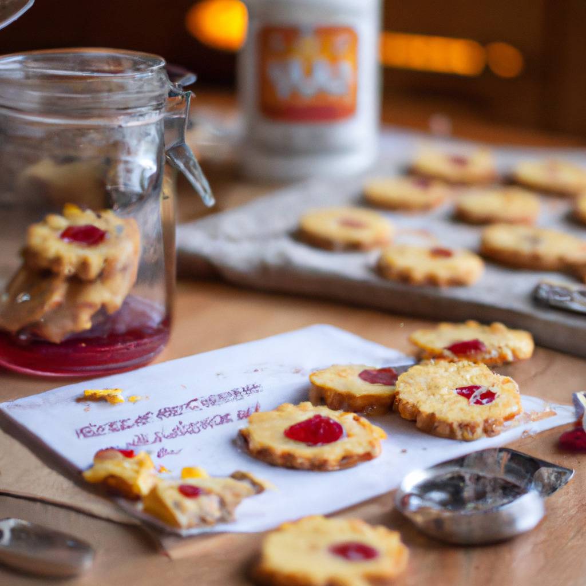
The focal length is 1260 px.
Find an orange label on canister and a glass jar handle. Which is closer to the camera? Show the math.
Orange label on canister: at (308, 73), depth ≈ 84.4 cm
Glass jar handle: at (178, 143), depth ≈ 58.1 cm
Depths: 58.1 < 84.4
Closer to the camera: glass jar handle
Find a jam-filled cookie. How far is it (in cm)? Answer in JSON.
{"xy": [311, 438], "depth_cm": 50.0}
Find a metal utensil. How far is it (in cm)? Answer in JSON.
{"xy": [481, 495], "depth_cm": 47.7}
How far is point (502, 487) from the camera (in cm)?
48.3
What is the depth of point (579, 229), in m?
0.78
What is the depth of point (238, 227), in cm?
76.7
